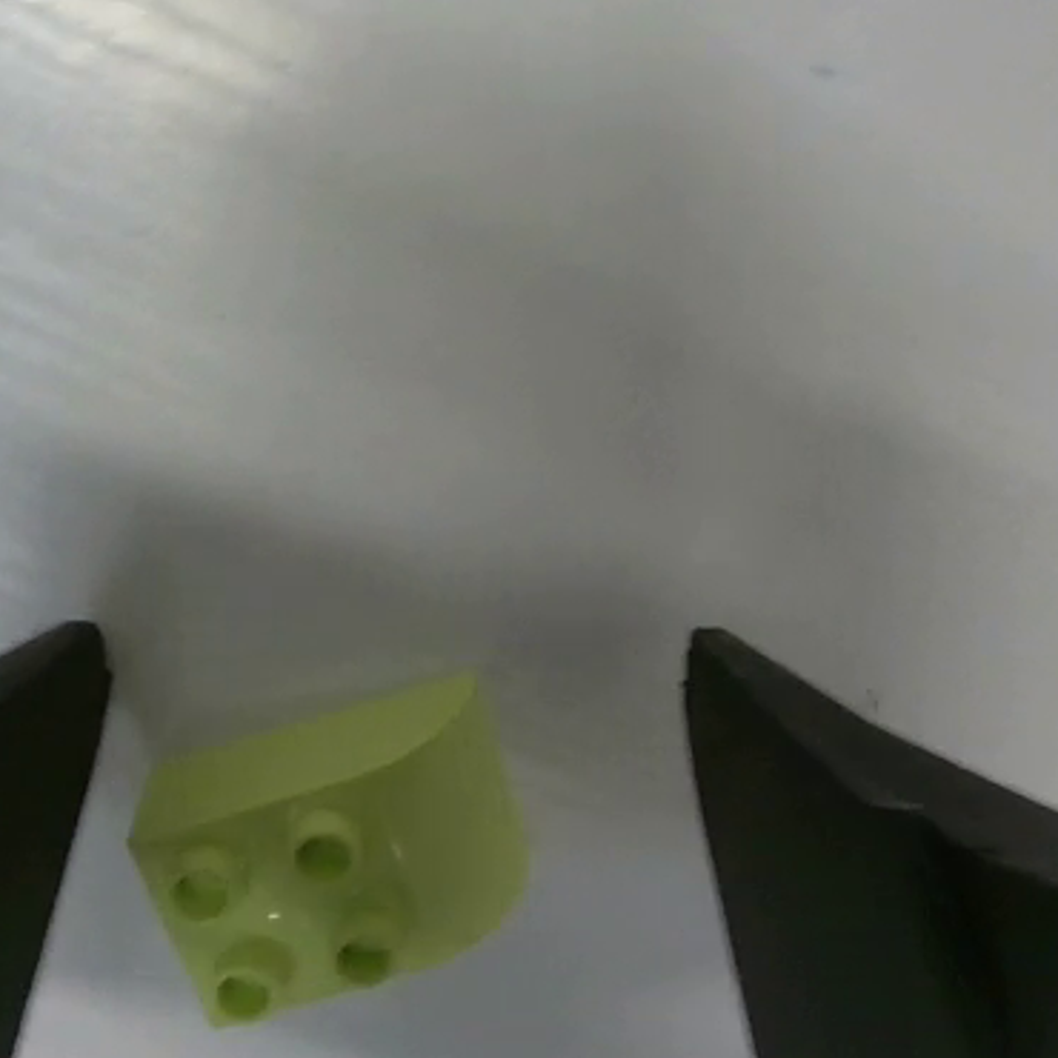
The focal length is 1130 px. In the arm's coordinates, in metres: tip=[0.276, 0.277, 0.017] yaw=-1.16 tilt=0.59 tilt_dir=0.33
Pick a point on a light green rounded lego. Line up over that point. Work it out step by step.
Light green rounded lego: at (327, 885)
Spot straight below the gripper: (390, 641)
Error right in the picture ≈ -0.009 m
Error up in the picture ≈ -0.025 m
Picture right, in the arm's axes = (cos(yaw), sin(yaw)) = (cos(-1.16), sin(-1.16)) = (0.399, -0.917)
Picture up, in the arm's axes = (-sin(yaw), cos(yaw)) = (0.917, 0.399)
Move = error right · picture right + error up · picture up = -0.009 · (0.399, -0.917) + (-0.025) · (0.917, 0.399) = (-0.027, -0.002) m
New position = tip + move = (0.276, 0.277) + (-0.027, -0.002) = (0.249, 0.275) m
Distance to move = √((-0.027)² + (-0.002)²) = 0.027 m
Lined up before moving (within 0.02 m)? 0.027 ≥ 0.02, so no
